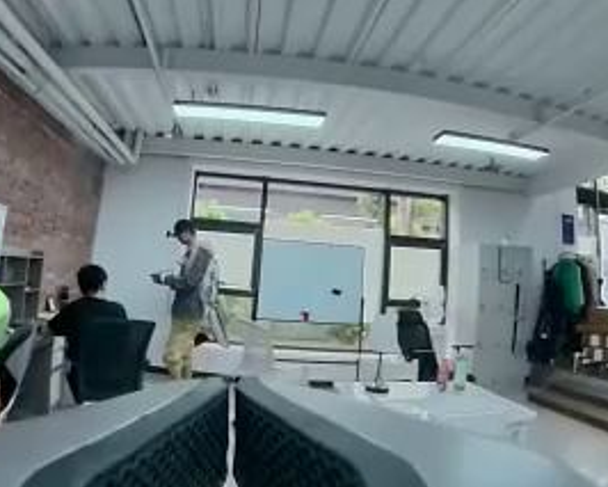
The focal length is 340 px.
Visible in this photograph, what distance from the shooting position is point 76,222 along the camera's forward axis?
3159 mm

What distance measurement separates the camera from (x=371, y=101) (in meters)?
3.001

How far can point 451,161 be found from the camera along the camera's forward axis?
4420 mm

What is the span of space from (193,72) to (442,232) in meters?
4.028

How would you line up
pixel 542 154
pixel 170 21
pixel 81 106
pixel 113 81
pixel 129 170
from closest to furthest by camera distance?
pixel 170 21, pixel 81 106, pixel 113 81, pixel 542 154, pixel 129 170

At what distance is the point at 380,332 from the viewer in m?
1.729

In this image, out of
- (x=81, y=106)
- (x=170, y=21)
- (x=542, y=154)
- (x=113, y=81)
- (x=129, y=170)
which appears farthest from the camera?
(x=129, y=170)

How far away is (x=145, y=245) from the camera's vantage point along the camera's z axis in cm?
386.5

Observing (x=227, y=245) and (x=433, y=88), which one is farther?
(x=227, y=245)

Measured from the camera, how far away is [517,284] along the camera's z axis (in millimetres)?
4243

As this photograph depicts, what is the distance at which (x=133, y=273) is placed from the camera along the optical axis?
3.803 meters

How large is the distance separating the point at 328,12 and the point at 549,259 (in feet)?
16.154

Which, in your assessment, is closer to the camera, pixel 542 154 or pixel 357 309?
pixel 542 154

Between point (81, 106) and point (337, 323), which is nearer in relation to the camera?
point (81, 106)

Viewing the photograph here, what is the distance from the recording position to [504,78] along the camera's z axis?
2468 mm

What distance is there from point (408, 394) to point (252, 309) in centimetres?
244.3

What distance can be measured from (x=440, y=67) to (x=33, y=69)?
2.873 meters

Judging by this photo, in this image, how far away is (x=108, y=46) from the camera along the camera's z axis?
2.037 metres

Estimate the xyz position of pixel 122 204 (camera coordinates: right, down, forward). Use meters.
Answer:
(-2.207, -0.460, 3.828)

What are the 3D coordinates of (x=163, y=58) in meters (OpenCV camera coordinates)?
(-0.957, -1.319, 2.106)

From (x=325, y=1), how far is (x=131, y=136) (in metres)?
2.944

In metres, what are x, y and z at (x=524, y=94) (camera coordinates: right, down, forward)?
(1.918, -1.200, 2.657)

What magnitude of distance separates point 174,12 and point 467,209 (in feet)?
14.293
